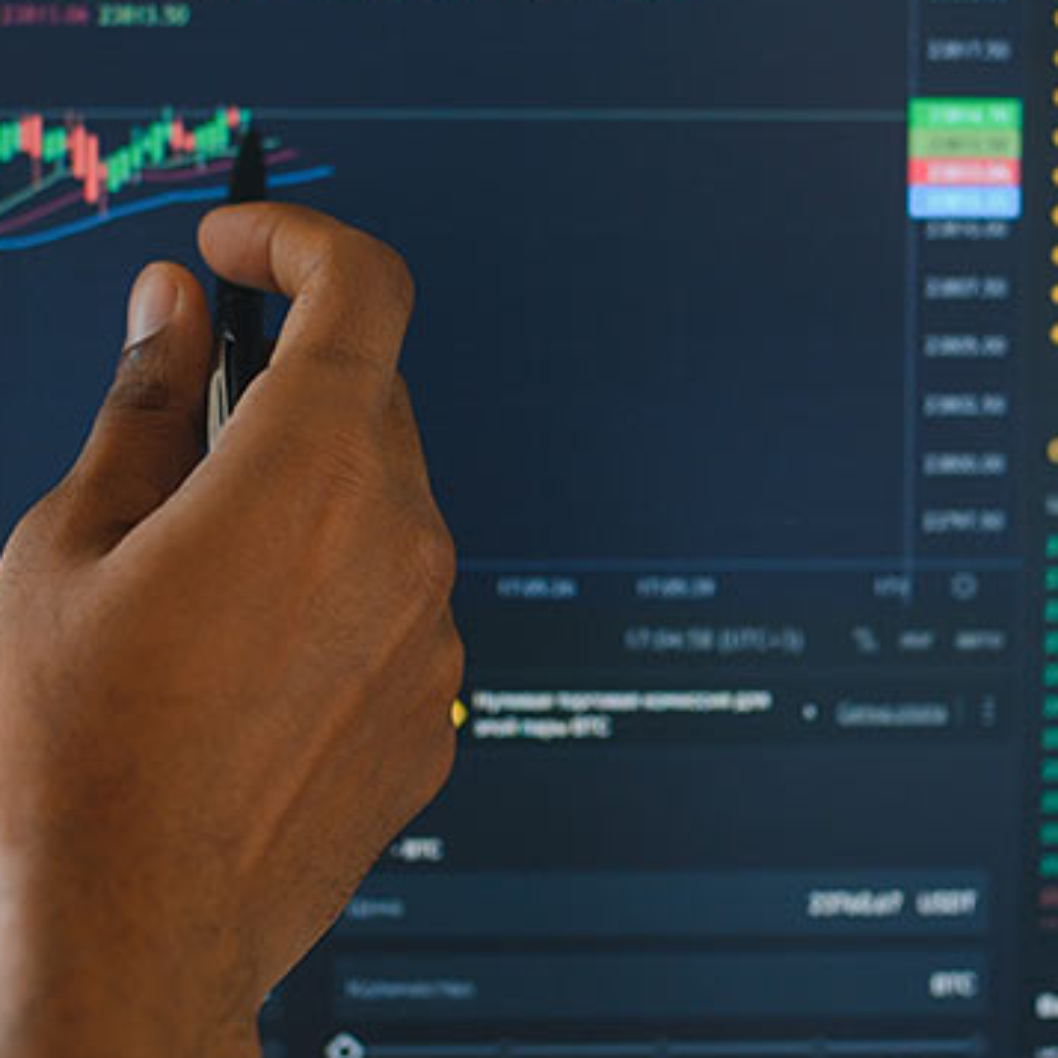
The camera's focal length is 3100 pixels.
At what distance from the camera does the black pen at <238, 306> appear?
Answer: Around 52.9 cm.
